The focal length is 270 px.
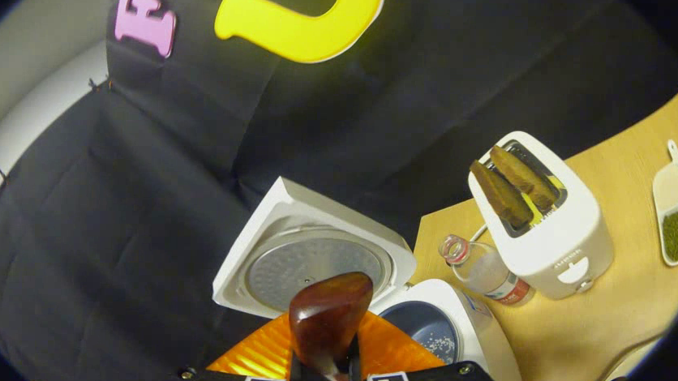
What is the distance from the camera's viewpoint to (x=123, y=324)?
1.672 feet

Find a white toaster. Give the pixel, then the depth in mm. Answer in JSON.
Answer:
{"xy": [543, 220], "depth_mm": 213}

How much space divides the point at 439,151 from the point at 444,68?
0.654 feet

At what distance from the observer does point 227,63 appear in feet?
1.54

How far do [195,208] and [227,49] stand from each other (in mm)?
523

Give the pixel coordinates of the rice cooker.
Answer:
(450, 341)

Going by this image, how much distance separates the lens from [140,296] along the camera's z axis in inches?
23.51

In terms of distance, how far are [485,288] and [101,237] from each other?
0.99 m

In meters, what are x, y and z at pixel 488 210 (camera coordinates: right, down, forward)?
(0.191, 0.027, 0.293)

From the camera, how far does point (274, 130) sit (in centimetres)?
57.4

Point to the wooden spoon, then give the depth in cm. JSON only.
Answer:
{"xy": [327, 321], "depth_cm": 7.8}

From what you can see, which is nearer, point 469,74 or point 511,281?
point 511,281

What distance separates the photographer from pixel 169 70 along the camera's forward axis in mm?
499

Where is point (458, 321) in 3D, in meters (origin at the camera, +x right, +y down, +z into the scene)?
(0.135, 0.162, 0.233)

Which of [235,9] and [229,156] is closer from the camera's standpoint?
[235,9]

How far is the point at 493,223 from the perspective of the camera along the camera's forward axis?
0.910 feet

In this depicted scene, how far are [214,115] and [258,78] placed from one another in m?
0.18

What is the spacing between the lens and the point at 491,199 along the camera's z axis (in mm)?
279

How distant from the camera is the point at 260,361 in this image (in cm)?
7.8

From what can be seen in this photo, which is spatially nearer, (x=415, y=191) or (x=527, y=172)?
(x=527, y=172)

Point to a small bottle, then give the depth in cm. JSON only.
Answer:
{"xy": [487, 272], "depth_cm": 25.0}

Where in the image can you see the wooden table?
(588, 329)
